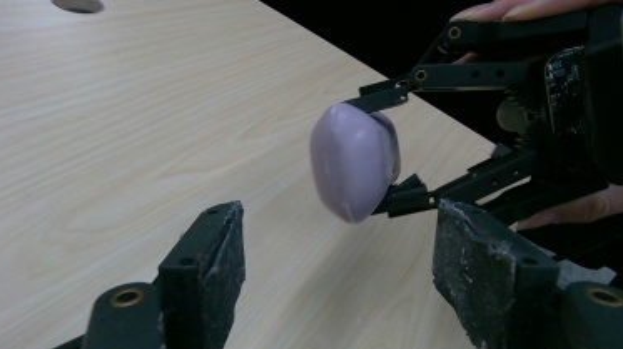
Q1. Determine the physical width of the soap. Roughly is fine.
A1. 0.04 m

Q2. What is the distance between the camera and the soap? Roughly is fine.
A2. 0.16 m

